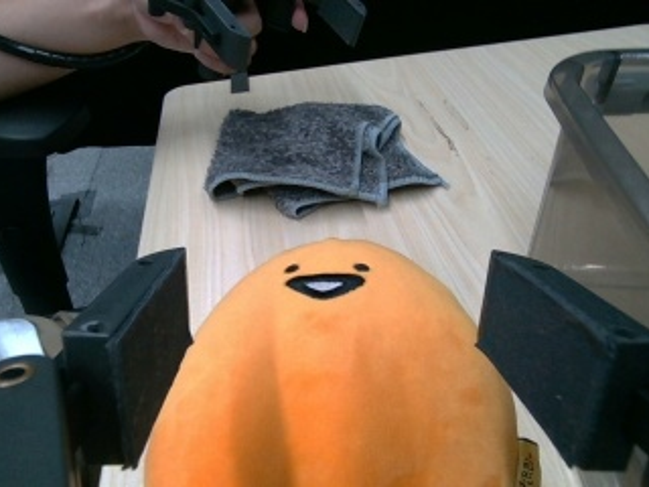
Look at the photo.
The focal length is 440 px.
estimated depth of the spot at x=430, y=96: 0.458 m
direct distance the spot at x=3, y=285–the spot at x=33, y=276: 0.905 m
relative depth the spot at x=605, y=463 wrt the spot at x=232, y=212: -0.268 m
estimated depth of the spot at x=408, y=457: 0.121 m
